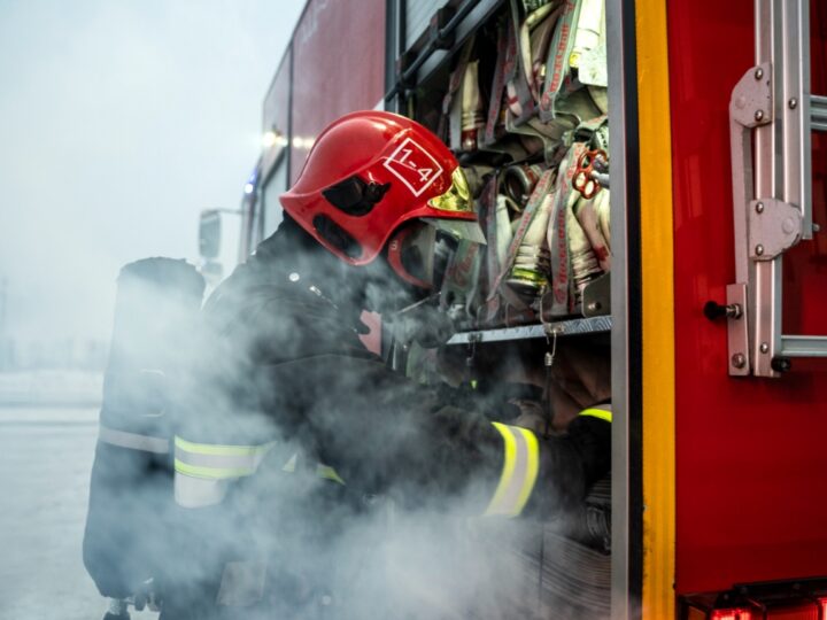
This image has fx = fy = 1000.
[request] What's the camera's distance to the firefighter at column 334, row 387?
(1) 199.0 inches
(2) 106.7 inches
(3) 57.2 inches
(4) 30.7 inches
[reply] (3)
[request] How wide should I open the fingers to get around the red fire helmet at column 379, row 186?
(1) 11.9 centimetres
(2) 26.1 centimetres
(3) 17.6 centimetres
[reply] (2)
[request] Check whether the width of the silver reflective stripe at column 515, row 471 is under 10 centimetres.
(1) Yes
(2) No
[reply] (1)
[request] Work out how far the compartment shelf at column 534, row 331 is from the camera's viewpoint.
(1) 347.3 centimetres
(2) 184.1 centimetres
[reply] (2)
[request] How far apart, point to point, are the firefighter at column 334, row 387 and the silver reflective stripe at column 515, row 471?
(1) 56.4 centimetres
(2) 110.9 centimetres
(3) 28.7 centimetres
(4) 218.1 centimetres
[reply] (3)
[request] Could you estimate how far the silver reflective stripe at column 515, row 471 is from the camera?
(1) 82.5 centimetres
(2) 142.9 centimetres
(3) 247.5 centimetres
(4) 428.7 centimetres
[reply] (2)
